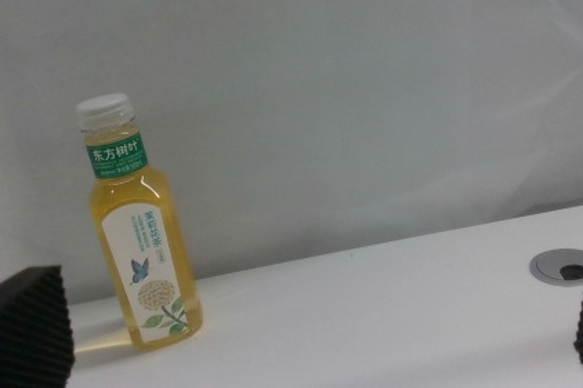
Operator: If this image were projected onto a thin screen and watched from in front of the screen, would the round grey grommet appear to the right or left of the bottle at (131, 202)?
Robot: right
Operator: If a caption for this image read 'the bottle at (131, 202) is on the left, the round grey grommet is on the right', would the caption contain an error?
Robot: no
